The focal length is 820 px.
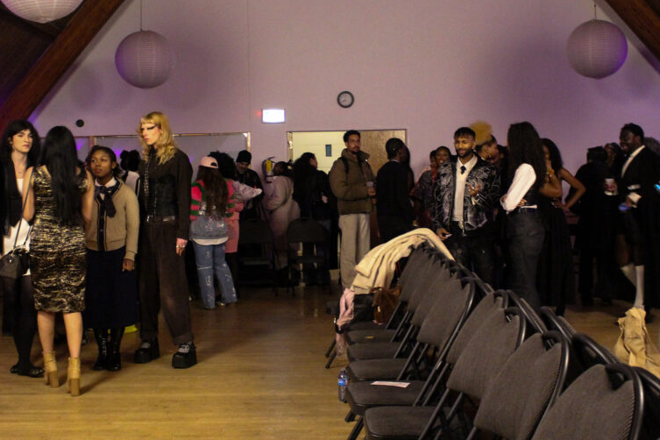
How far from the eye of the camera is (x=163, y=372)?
538 centimetres

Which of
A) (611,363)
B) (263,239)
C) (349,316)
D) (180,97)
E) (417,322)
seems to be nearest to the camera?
(611,363)

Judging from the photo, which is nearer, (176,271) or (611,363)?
(611,363)

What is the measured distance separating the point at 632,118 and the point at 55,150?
26.3 feet

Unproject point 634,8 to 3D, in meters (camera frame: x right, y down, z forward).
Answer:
(3.63, -2.52, 9.68)

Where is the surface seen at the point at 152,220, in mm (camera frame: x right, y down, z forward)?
(-1176, 2, 5418)

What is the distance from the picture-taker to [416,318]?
3.68 metres

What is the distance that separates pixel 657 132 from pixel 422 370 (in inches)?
305

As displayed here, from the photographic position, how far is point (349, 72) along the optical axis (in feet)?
34.8

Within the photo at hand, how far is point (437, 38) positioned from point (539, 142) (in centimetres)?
566

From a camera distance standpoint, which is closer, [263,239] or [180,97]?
[263,239]

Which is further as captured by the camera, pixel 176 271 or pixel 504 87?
pixel 504 87

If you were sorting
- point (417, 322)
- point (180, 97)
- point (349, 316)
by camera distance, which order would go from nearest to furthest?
point (417, 322) < point (349, 316) < point (180, 97)

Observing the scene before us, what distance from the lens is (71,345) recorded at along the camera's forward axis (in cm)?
485

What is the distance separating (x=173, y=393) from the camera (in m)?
4.82

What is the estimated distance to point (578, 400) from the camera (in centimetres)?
175

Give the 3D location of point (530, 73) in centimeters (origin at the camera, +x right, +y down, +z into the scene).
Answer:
(260, -190, 1055)

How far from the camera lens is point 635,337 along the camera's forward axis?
8.90ft

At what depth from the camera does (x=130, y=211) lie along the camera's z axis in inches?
210

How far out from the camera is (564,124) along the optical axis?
10532 millimetres

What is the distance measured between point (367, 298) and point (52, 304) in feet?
6.20

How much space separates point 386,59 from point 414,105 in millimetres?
709

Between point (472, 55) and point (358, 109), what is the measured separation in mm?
1632
